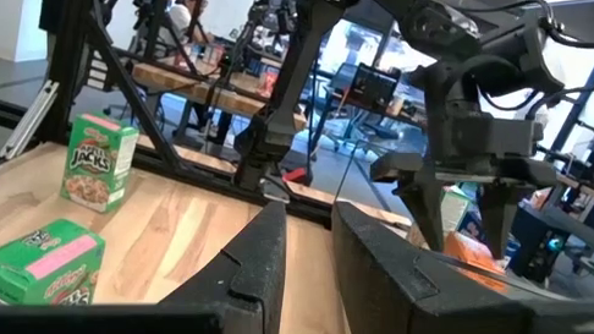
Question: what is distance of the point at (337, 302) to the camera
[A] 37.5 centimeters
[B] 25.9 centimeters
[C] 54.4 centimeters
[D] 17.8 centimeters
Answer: C

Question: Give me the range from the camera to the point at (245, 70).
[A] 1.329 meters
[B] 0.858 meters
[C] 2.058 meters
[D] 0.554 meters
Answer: C

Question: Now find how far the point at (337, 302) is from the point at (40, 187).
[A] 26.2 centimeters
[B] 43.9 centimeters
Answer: B

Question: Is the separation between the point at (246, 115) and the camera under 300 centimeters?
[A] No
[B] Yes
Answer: B

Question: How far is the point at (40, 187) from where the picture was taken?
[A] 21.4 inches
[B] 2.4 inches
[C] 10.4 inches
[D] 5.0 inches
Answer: A

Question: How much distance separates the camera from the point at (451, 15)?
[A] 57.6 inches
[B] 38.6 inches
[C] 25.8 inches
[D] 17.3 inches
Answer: D

